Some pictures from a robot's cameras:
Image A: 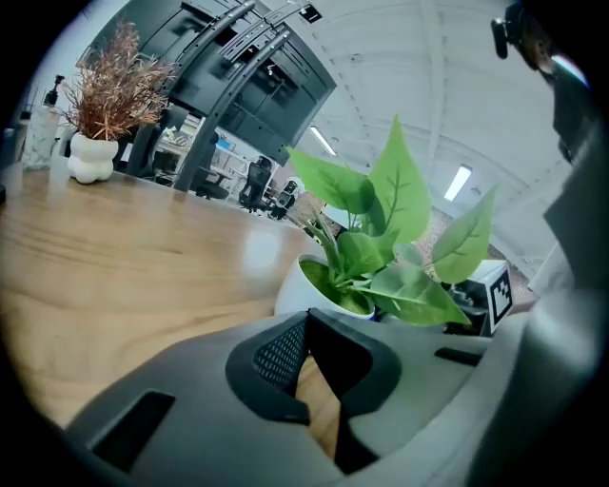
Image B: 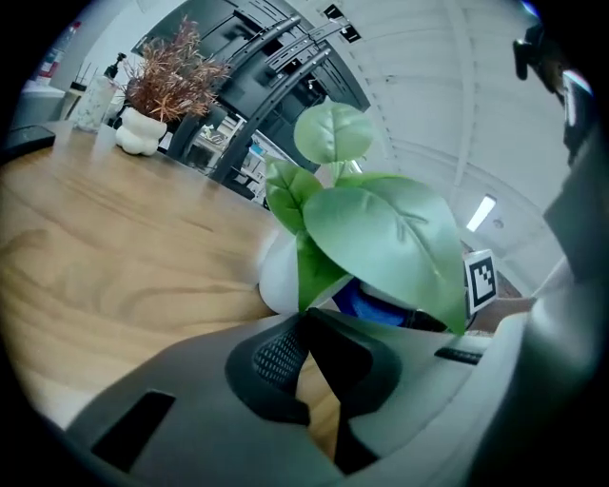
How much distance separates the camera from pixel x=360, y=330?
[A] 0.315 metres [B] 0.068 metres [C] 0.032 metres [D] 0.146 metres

B

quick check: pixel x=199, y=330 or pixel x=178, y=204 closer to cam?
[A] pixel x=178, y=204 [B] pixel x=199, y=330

B

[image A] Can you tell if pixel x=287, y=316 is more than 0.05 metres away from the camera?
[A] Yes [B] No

A

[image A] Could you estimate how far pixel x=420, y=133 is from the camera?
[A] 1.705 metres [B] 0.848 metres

A

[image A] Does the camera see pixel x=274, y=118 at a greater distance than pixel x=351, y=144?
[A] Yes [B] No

B

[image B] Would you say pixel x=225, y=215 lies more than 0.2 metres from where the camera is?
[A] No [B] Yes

B

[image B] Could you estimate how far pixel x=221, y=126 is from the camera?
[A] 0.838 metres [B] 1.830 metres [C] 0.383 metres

B

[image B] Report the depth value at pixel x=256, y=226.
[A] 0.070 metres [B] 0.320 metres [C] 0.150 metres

B

